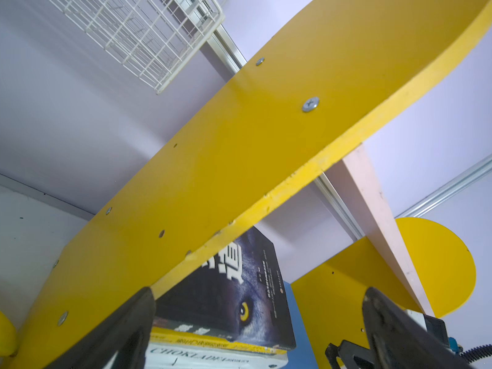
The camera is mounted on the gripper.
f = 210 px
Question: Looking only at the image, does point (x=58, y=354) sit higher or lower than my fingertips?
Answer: lower

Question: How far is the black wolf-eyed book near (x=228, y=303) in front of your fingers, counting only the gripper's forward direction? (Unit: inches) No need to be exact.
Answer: 3 inches

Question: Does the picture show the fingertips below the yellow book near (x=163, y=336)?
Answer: no

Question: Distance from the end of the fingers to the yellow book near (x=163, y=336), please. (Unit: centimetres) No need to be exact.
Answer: 11 centimetres

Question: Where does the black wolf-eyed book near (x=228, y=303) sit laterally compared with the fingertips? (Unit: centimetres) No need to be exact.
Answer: 3 centimetres to the left

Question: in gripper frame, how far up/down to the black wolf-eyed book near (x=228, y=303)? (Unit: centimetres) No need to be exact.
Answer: 10 centimetres down

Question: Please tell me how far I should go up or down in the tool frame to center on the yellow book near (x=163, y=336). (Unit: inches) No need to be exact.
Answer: 3 inches down

